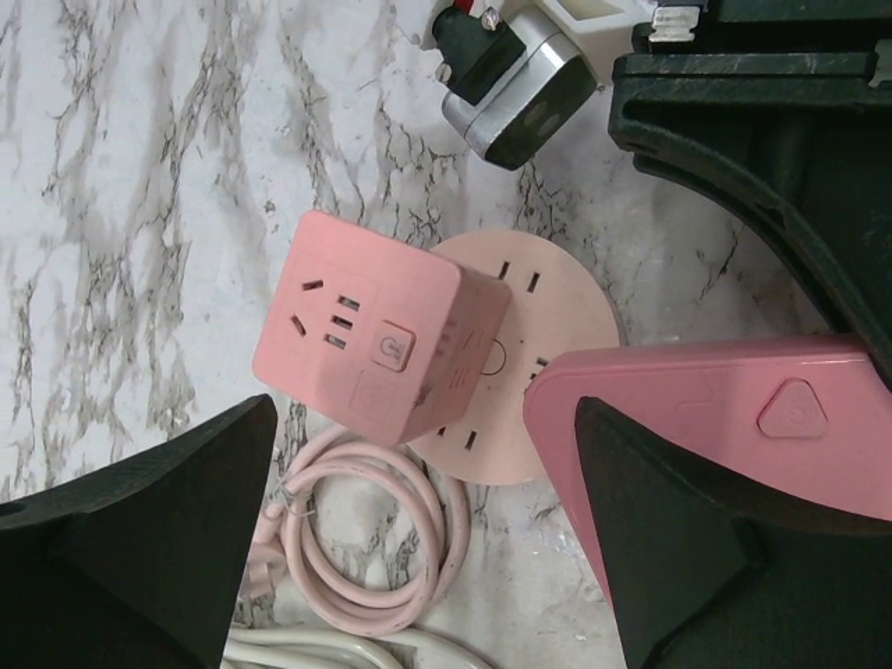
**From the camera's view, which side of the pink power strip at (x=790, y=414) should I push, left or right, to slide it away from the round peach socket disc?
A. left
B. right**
A. left

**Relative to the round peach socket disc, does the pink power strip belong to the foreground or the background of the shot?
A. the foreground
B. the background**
A. the foreground

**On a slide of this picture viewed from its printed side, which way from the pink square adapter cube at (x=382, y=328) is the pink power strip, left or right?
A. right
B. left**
A. right

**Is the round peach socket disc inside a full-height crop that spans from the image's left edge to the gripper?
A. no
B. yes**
A. no

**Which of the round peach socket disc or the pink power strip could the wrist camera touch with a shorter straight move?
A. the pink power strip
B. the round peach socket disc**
A. the pink power strip

